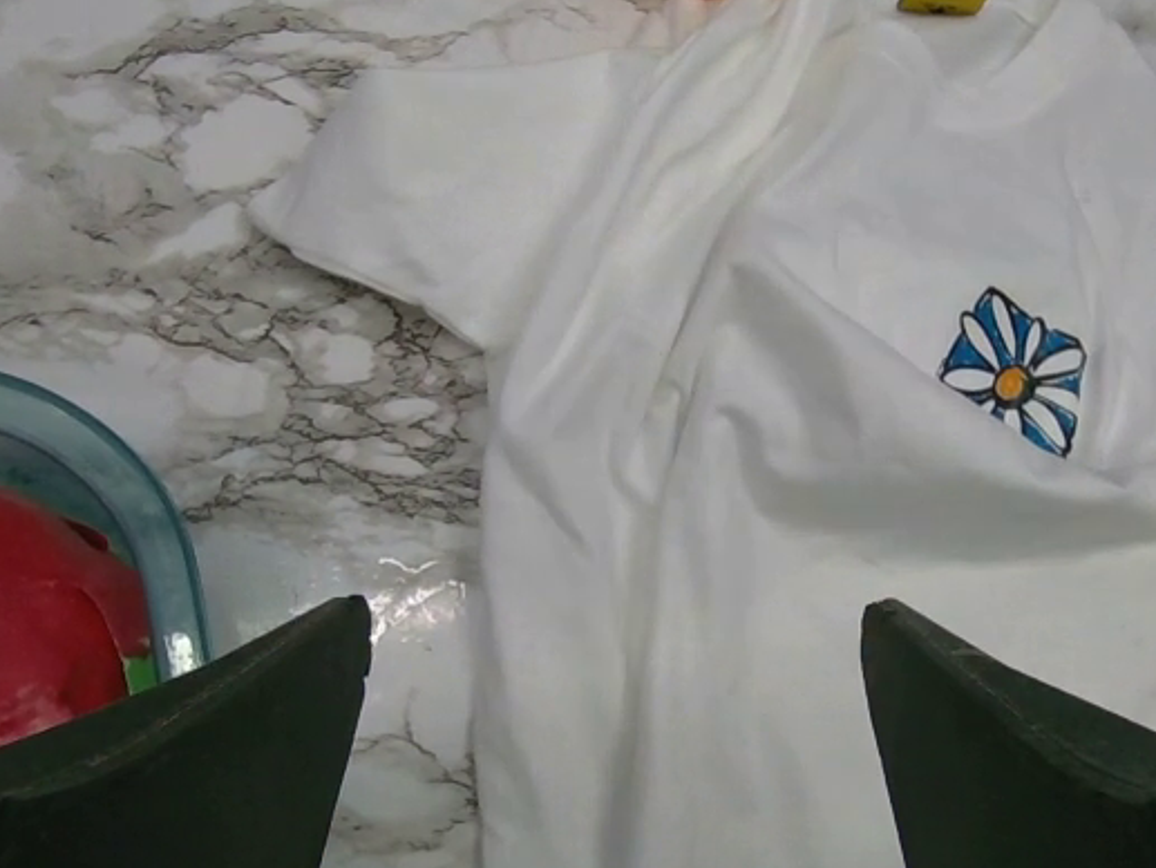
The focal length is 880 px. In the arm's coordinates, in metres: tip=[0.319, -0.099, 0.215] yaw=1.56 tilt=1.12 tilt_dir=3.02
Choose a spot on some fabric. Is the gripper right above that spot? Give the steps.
Fabric: at (725, 307)
Spot straight below the gripper: (513, 676)
Error right in the picture ≈ 0.075 m
Error up in the picture ≈ 0.144 m
Picture right, in the arm's axes = (cos(yaw), sin(yaw)) = (cos(1.56), sin(1.56)) = (0.011, 1.000)
Picture up, in the arm's axes = (-sin(yaw), cos(yaw)) = (-1.000, 0.011)
Move = error right · picture right + error up · picture up = 0.075 · (0.011, 1.000) + 0.144 · (-1.000, 0.011) = (-0.143, 0.077) m
Target = tip + move = (0.319, -0.099) + (-0.143, 0.077) = (0.176, -0.022) m
Distance to move = √((-0.143)² + 0.077²) = 0.162 m
Lined up (within 0.02 m)? 0.162 ≥ 0.02, so no
